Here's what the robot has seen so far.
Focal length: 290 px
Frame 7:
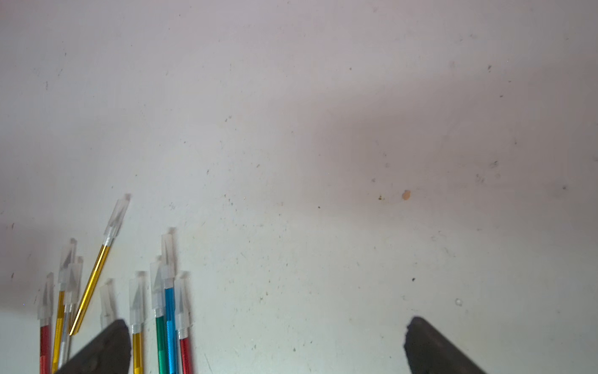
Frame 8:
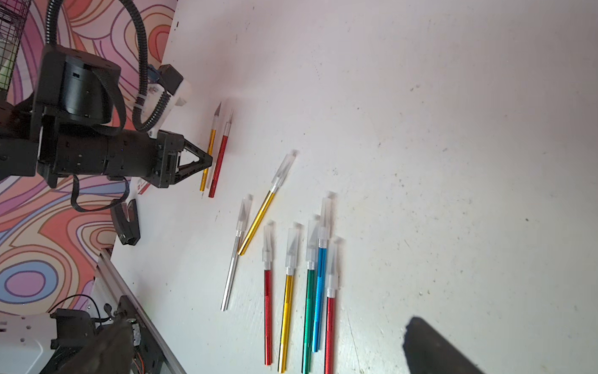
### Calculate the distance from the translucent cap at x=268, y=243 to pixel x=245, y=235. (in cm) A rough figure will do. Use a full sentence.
The estimated distance from pixel x=245, y=235 to the translucent cap at x=268, y=243 is 5 centimetres.

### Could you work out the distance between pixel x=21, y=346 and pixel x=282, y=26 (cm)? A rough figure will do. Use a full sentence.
The Euclidean distance from pixel x=21, y=346 to pixel x=282, y=26 measures 56 centimetres.

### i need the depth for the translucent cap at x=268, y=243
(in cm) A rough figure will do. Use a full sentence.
The estimated depth of the translucent cap at x=268, y=243 from the camera is 35 centimetres.

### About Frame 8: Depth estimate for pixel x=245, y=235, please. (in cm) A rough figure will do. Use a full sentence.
Seen from the camera, pixel x=245, y=235 lies at a depth of 39 centimetres.

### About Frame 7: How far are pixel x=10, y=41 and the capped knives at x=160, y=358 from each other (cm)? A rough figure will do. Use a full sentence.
The capped knives at x=160, y=358 lies at a distance from pixel x=10, y=41 of about 58 centimetres.

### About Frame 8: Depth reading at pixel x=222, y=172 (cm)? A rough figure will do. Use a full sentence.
The camera is separated from pixel x=222, y=172 by 44 centimetres.

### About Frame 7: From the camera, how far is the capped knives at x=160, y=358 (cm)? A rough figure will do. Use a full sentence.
The capped knives at x=160, y=358 lies at roughly 26 centimetres from the camera.

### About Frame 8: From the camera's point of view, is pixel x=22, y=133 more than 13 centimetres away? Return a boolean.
true

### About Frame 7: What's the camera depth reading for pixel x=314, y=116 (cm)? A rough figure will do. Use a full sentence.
Pixel x=314, y=116 lies at roughly 27 centimetres from the camera.

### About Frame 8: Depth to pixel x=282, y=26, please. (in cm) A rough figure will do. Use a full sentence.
The estimated depth of pixel x=282, y=26 from the camera is 41 centimetres.

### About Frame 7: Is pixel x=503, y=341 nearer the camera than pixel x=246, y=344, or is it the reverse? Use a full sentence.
Comparing how far pixel x=503, y=341 and pixel x=246, y=344 are from the camera, the nearer is pixel x=503, y=341.

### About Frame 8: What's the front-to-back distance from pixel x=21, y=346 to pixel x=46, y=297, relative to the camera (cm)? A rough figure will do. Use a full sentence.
Taking pixel x=21, y=346 as the reference, pixel x=46, y=297 is farther away by 27 centimetres.

